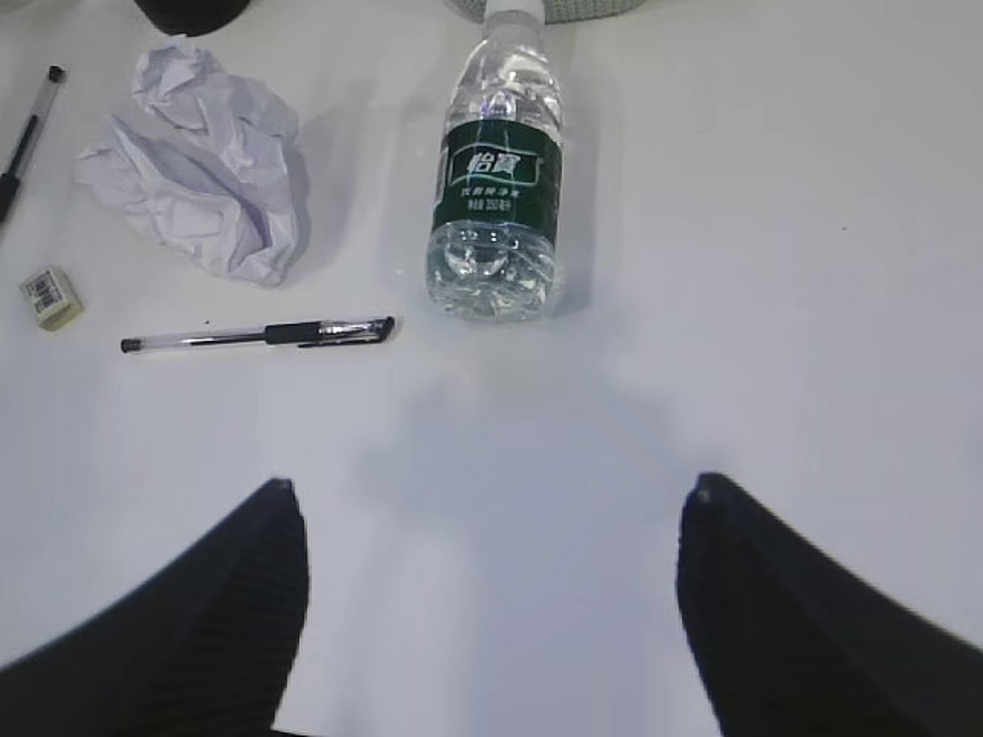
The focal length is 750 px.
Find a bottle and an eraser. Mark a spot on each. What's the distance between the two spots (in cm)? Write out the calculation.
Bottle: pixel (495, 185), depth ≈ 34.0 cm
Eraser: pixel (49, 297), depth ≈ 42.5 cm
Gap across the image ≈ 25.3 cm
Depth gap = 42.5 − 34.0 = 8.5 cm
Distance = √(gap across the image² + depth gap²) = √(25.3² + 8.5²) = 26.7 cm
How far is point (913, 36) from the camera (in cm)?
39.1
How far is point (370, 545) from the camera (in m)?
0.35
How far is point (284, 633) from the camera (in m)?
0.11
